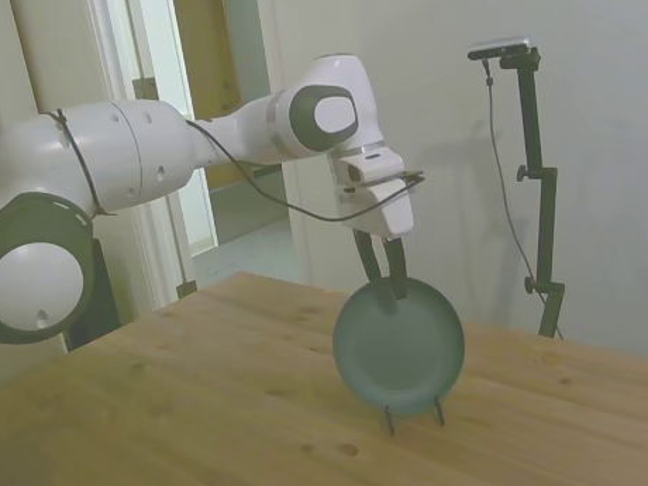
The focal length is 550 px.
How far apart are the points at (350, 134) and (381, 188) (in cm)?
8.2
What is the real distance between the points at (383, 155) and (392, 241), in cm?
11.8
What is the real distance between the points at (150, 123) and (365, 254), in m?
0.431
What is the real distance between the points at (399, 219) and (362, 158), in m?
0.099
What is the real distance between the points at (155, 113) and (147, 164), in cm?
5.4
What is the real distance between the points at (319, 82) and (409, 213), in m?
0.206
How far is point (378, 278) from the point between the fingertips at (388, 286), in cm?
4.0
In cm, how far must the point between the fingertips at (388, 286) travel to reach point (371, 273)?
4.3
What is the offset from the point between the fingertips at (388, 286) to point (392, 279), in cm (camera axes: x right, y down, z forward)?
0.0, -1.7, -5.2
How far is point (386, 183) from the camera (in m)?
0.724
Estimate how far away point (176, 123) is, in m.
0.556
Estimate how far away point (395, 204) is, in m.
0.719
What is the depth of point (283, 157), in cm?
73.9
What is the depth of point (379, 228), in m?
0.751
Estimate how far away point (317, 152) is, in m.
0.709
